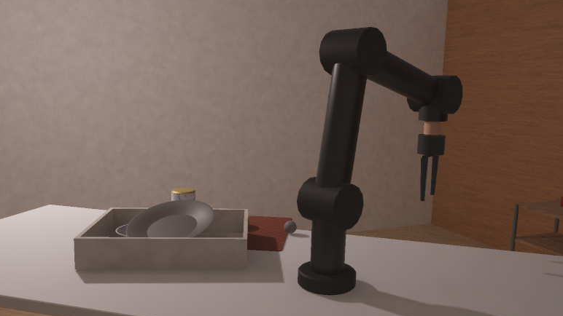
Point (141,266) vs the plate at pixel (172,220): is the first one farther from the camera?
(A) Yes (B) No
B
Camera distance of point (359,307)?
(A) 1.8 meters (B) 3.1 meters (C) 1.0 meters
C
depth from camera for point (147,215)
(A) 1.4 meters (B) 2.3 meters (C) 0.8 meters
A
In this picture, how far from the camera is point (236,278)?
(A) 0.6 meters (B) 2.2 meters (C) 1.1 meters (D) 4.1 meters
C
